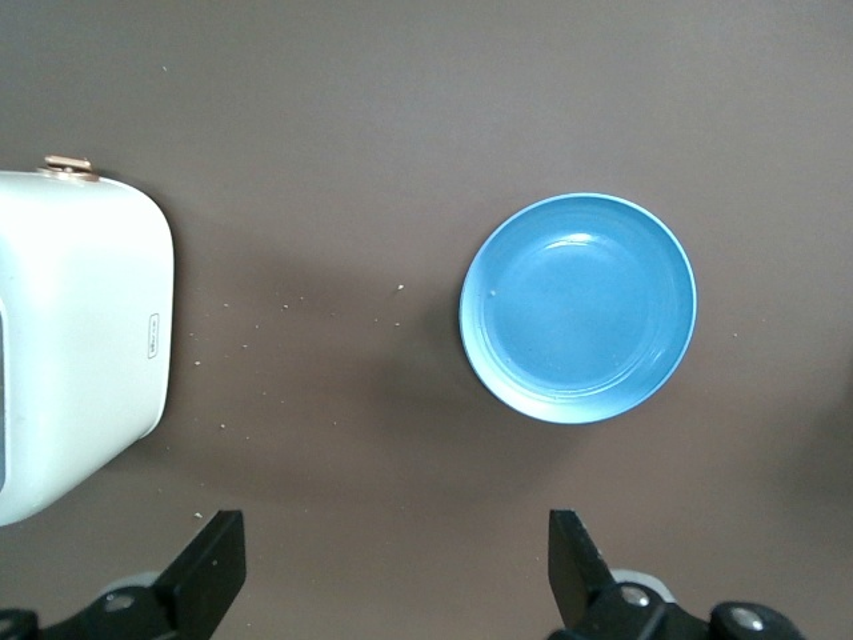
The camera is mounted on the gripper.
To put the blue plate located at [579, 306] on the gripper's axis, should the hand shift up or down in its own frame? up
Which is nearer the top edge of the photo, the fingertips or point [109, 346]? point [109, 346]
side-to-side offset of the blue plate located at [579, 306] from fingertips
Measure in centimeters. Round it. 14 to the right
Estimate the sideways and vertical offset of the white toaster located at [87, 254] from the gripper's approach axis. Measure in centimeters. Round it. 21 to the left, 9 up
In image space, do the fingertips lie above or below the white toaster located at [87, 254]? below
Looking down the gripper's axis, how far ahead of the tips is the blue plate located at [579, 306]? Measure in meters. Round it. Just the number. 0.29
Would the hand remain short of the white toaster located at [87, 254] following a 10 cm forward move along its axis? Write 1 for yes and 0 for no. 1
